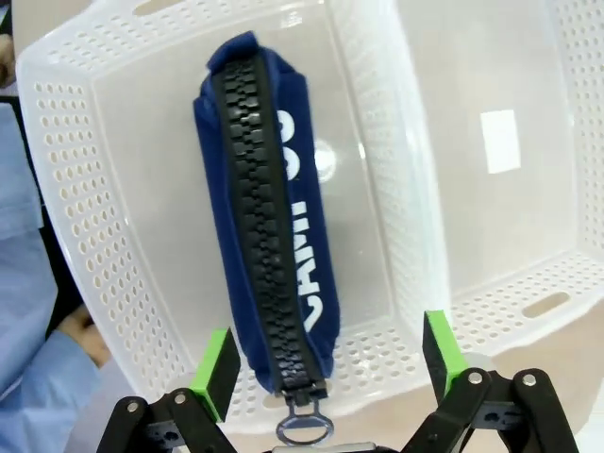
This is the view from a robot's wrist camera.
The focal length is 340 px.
What would you say the width of the navy pouch is? -> 7.5 centimetres.
What distance separates the navy pouch from the camera? -> 14.5 centimetres.
